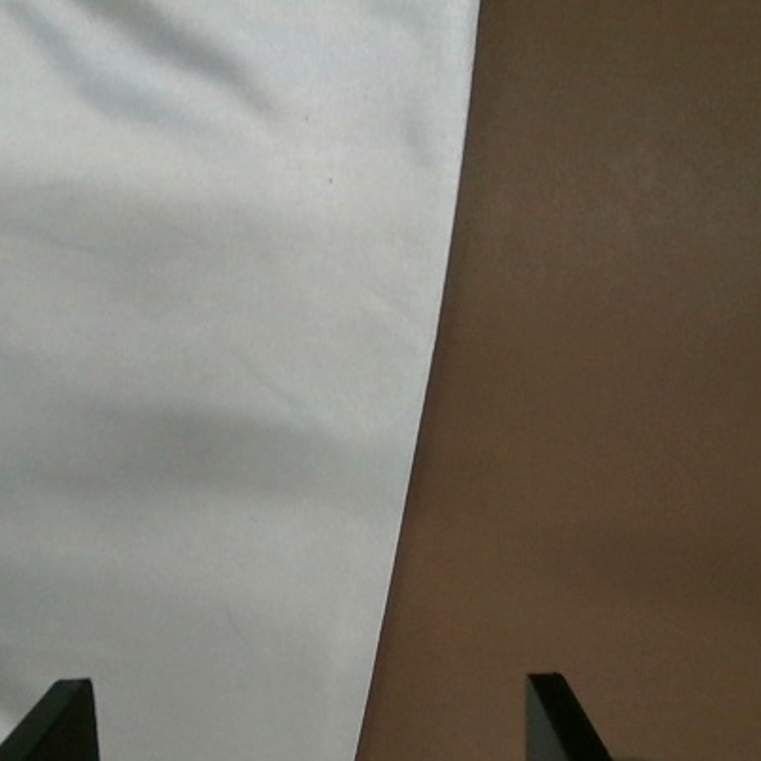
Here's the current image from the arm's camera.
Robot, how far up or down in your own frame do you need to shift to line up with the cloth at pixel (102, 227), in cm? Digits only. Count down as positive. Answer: -12.1
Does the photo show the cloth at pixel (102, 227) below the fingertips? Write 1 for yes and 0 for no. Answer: 0
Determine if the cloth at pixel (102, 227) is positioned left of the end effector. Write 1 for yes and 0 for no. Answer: 1
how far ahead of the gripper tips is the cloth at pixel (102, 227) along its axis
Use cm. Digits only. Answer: 14.1
